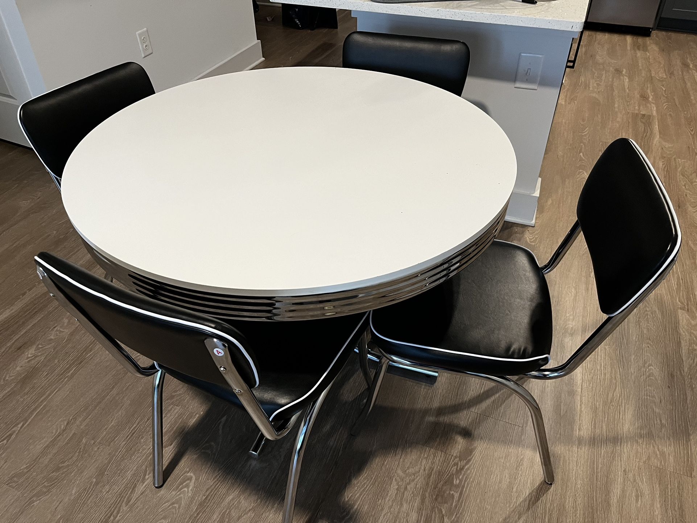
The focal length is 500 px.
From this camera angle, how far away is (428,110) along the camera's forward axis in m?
1.29

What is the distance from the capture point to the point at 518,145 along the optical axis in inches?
78.7

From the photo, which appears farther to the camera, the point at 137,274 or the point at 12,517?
the point at 12,517

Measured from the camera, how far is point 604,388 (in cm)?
150

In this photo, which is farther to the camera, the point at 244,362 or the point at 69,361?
the point at 69,361

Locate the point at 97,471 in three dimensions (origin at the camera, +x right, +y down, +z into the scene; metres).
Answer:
(-0.66, 0.56, 1.32)

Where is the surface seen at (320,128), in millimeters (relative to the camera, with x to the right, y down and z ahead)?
(-69, -326, 1229)

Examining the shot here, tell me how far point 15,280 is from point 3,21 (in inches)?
45.3

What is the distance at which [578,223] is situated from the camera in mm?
1213

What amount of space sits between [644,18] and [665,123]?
162 cm

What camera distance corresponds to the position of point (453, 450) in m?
1.35

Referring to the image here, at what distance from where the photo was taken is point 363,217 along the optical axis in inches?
37.0

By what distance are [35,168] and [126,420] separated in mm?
1719

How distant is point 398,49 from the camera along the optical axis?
1626 millimetres

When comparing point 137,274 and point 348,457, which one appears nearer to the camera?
point 137,274

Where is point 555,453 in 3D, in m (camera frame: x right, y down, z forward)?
(0.56, 0.52, 1.34)

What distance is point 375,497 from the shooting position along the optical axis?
126cm

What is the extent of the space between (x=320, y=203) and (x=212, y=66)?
8.79 feet

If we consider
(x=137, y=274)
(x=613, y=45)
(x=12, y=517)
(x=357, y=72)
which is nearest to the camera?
(x=137, y=274)

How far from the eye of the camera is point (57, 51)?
2.26 metres

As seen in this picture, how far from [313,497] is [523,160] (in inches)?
58.7

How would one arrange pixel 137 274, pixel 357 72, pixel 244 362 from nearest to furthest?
pixel 244 362 < pixel 137 274 < pixel 357 72

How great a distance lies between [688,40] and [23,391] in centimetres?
481
